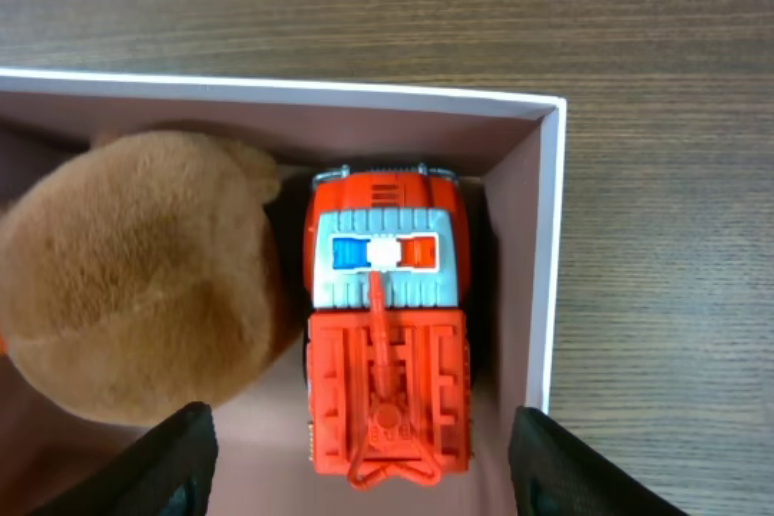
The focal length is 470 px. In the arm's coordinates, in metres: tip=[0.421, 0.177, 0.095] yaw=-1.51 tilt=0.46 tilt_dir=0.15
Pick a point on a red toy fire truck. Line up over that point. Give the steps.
Red toy fire truck: at (386, 222)
Going straight down, the gripper lands at: (366, 383)
Error right in the picture: about 0.005 m
Error up in the picture: about 0.046 m
Picture right, in the arm's axes = (cos(yaw), sin(yaw)) = (cos(-1.51), sin(-1.51)) = (0.061, -0.998)
Picture up, in the arm's axes = (-sin(yaw), cos(yaw)) = (0.998, 0.061)
Move = error right * picture right + error up * picture up = 0.005 * (0.061, -0.998) + 0.046 * (0.998, 0.061) = (0.046, -0.002) m
Goal = tip + move = (0.421, 0.177) + (0.046, -0.002) = (0.467, 0.175) m
Distance to move = sqrt(0.046^2 + (-0.002)^2) = 0.046 m
Already lined up (within 0.02 m)? 0.046 >= 0.02, so no
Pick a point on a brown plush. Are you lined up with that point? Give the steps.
Brown plush: at (146, 324)
Going straight down, the gripper lands at: (366, 383)
Error right in the picture: about -0.059 m
Error up in the picture: about 0.017 m
Picture right, in the arm's axes = (cos(yaw), sin(yaw)) = (cos(-1.51), sin(-1.51)) = (0.061, -0.998)
Picture up, in the arm's axes = (-sin(yaw), cos(yaw)) = (0.998, 0.061)
Move = error right * picture right + error up * picture up = -0.059 * (0.061, -0.998) + 0.017 * (0.998, 0.061) = (0.013, 0.060) m
Goal = tip + move = (0.421, 0.177) + (0.013, 0.060) = (0.434, 0.237) m
Distance to move = sqrt(0.013^2 + 0.060^2) = 0.061 m
Lined up (within 0.02 m)? 0.061 >= 0.02, so no
